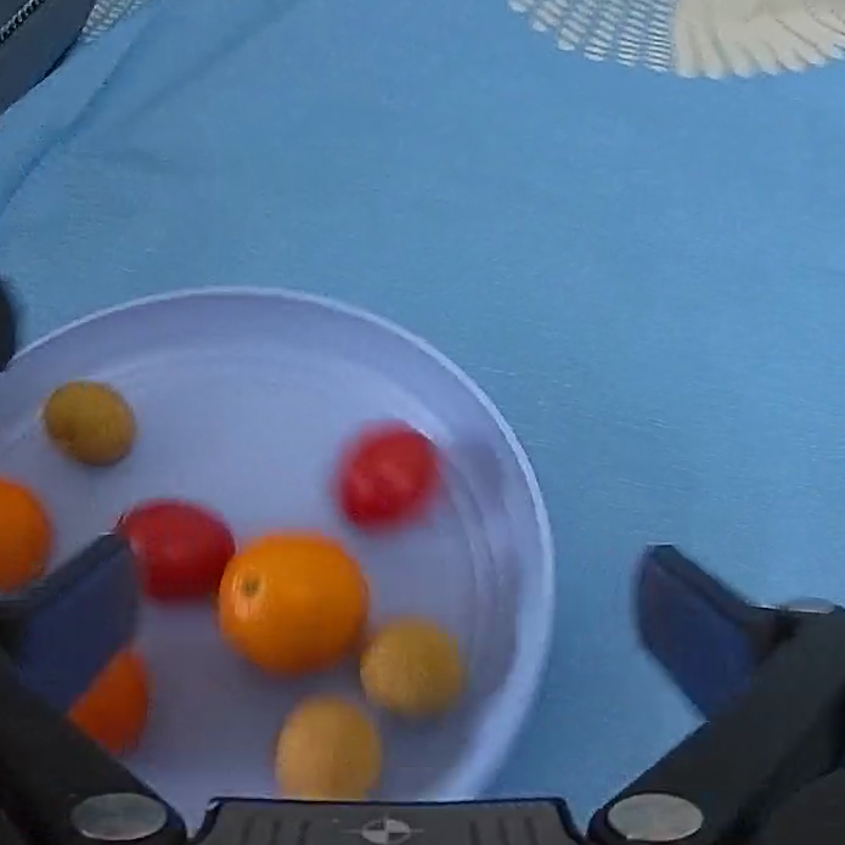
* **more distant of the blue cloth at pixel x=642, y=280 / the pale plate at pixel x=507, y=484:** The blue cloth.
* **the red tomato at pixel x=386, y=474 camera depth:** 25 centimeters.
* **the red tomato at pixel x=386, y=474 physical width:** 3 centimeters.
